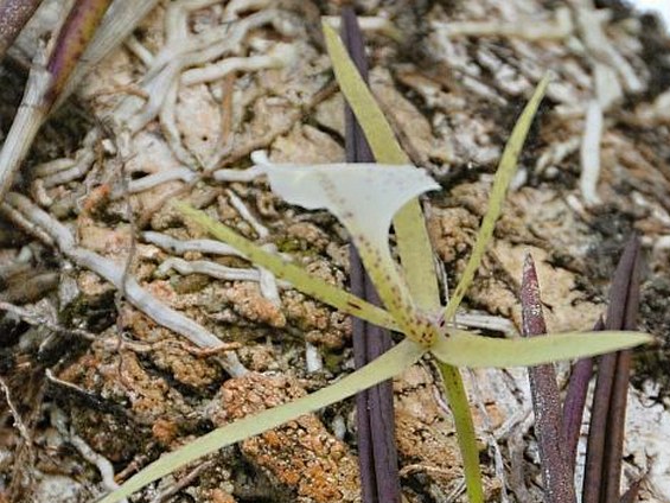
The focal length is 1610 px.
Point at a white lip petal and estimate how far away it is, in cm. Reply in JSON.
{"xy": [358, 212], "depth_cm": 28.6}
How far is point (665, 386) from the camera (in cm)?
40.3
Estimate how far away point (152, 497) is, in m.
0.358
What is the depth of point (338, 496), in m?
0.357
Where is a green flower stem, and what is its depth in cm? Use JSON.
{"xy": [466, 444], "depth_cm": 30.3}
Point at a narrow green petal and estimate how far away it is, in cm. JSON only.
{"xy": [269, 419], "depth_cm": 29.3}
